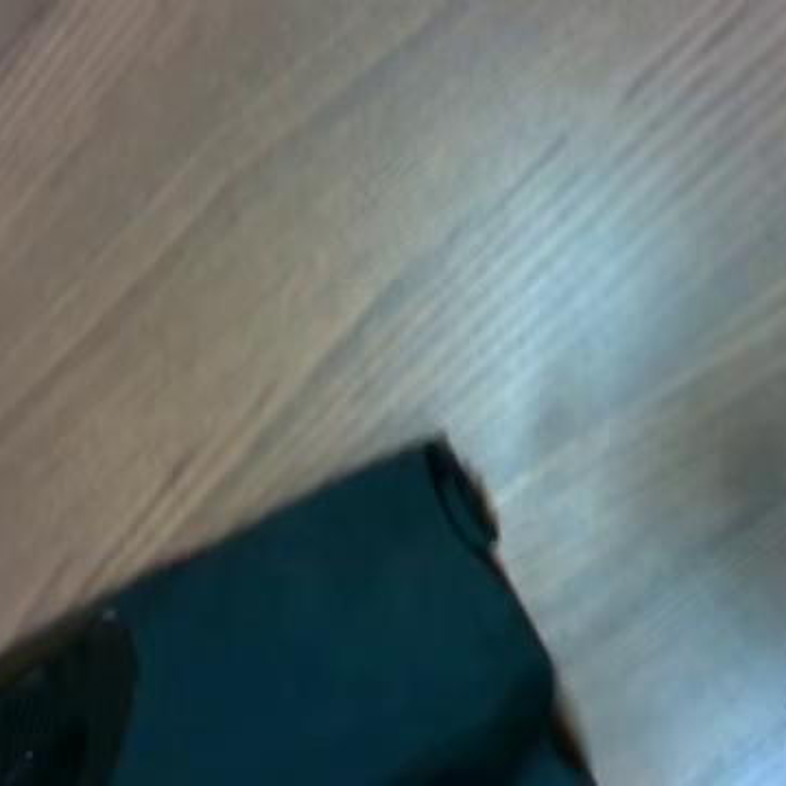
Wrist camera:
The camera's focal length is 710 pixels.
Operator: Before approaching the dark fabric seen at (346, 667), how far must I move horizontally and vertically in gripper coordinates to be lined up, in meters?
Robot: 0.064 m left, 0.218 m down.
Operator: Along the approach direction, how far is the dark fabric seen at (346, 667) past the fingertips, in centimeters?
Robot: 20.8 cm.
